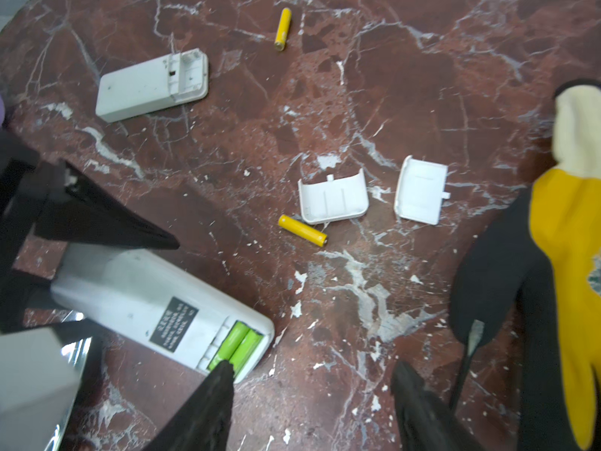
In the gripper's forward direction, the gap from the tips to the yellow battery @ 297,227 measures 12.7 centimeters.
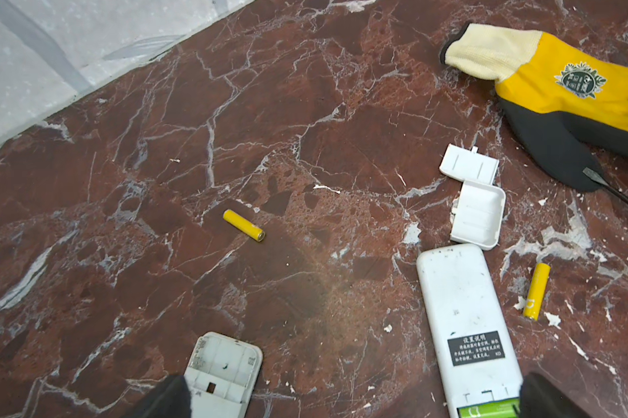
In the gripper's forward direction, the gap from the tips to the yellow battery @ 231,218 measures 21.4 centimeters.
